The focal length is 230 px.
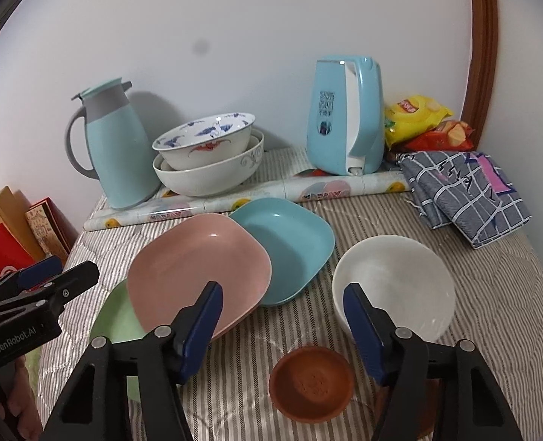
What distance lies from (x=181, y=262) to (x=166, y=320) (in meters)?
0.07

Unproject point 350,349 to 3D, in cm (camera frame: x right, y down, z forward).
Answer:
(7.8, 12.8, 19.6)

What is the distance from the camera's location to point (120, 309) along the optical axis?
0.769 ft

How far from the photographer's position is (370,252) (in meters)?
0.22

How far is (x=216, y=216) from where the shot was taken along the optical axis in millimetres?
261

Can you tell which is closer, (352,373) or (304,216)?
(352,373)

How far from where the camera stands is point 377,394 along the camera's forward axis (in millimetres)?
156

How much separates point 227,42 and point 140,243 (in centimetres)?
38.5

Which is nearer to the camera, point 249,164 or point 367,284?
point 367,284

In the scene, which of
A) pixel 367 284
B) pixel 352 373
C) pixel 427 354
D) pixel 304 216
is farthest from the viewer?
pixel 304 216

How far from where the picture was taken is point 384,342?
0.07 m

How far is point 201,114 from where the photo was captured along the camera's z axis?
42.5 cm

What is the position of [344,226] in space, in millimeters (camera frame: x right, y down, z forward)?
(101, 8, 312)

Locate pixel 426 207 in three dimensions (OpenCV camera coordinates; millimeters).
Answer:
(232, -22, 292)

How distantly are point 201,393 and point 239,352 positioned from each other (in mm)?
61

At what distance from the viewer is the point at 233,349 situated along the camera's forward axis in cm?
20.7

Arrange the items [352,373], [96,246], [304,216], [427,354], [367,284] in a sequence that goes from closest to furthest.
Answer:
1. [427,354]
2. [352,373]
3. [367,284]
4. [304,216]
5. [96,246]

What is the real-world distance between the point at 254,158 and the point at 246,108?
0.16 meters

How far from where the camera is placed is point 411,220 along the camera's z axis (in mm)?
308

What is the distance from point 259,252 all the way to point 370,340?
6.17 inches

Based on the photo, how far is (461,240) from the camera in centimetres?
26.7

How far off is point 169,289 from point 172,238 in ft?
0.20

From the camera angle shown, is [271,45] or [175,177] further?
[271,45]
